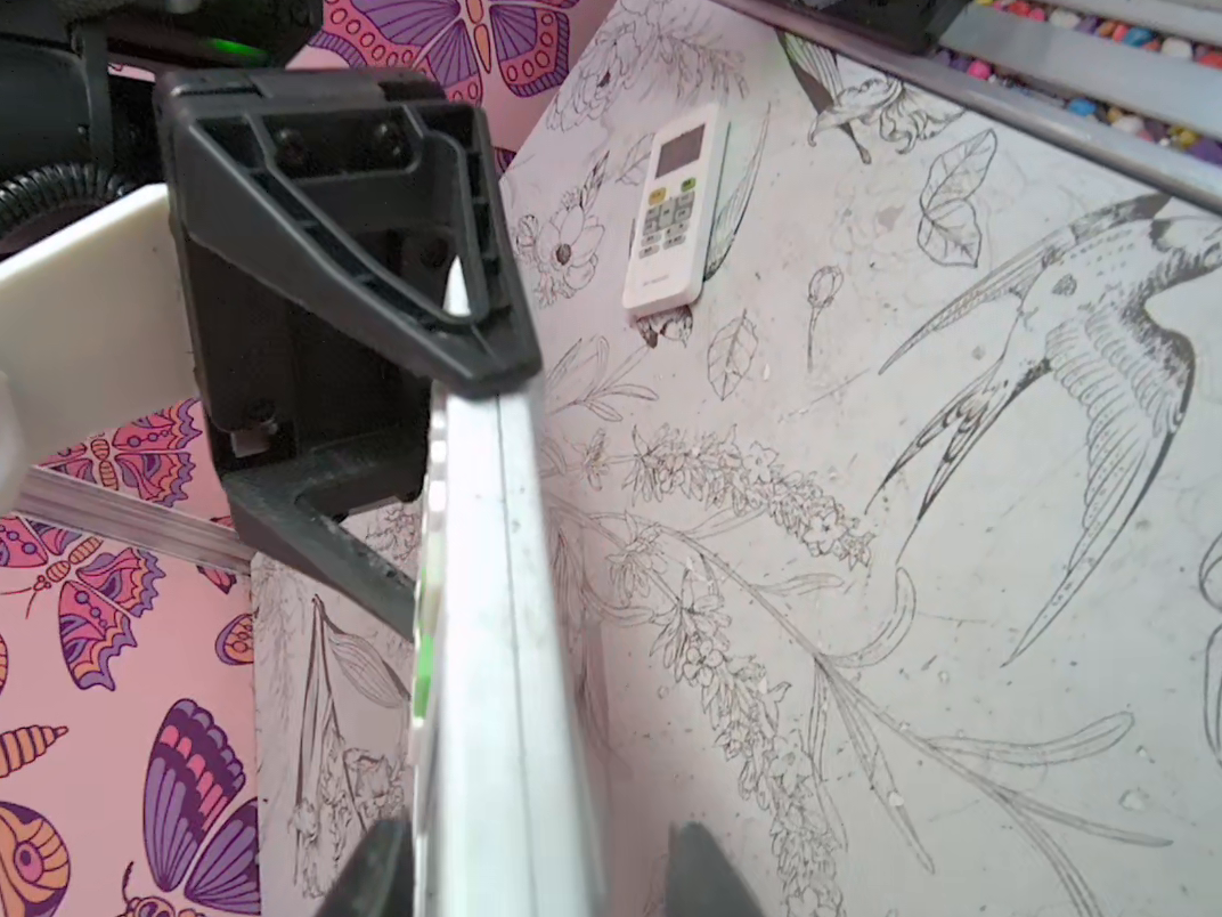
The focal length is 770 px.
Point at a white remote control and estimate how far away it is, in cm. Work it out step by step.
Position in the image: (671, 229)
Edges: (659, 312), (690, 112)
Size in pixels = √((690 − 659)² + (312 − 112)²) = 202 px
True size ≈ 13.5 cm
Distance = focal length × true size / size in pixels = 770 × 13.5 / 202 = 51.5 cm
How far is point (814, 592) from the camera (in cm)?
34.4
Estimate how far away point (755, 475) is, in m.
0.391
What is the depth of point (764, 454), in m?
0.390
